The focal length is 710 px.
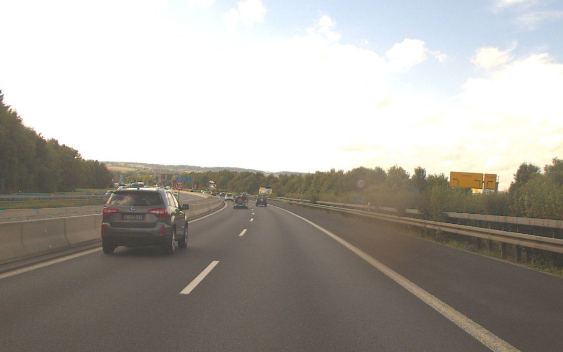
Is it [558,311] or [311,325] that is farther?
[558,311]

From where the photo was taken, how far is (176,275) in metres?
14.1

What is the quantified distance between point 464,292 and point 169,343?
6279 mm

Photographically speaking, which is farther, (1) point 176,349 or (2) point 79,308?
(2) point 79,308

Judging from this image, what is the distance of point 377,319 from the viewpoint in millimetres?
9067

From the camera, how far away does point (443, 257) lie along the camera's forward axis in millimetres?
19248

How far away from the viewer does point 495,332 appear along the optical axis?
329 inches

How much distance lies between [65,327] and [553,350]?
218 inches

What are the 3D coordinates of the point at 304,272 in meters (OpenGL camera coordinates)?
(0.48, -1.94, -14.77)

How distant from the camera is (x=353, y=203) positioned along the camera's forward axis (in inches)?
2397

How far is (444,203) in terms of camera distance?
29880 mm

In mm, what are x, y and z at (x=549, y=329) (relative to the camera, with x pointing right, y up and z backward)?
(3276, -1782, -8497)

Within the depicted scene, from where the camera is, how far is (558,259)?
17562 mm

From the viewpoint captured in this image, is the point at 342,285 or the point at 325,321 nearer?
the point at 325,321

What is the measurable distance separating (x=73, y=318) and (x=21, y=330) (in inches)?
42.2

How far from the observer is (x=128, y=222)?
16607mm

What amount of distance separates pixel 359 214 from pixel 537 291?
141ft

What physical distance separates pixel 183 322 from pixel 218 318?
64 centimetres

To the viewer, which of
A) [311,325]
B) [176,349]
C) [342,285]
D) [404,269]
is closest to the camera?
[176,349]

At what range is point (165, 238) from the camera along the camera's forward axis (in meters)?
17.4

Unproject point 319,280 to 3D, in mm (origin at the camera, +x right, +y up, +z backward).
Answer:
(742, -1914, -13552)

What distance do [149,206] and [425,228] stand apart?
1718cm

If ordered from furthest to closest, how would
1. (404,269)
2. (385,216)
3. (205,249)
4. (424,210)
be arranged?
(385,216) > (424,210) > (205,249) > (404,269)
